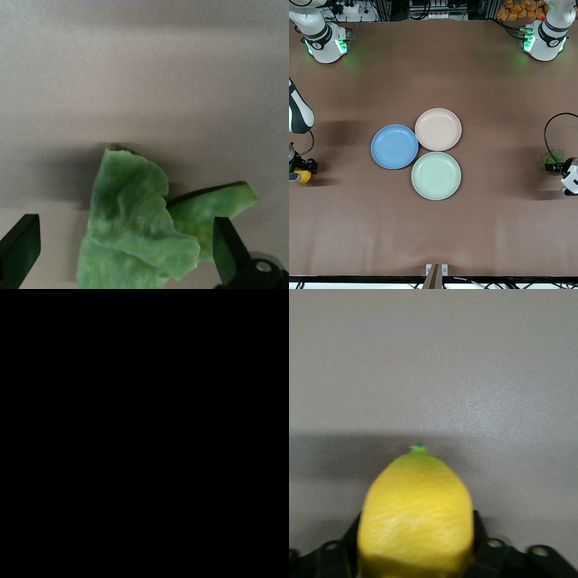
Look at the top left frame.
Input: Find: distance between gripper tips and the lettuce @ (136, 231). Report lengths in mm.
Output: 13
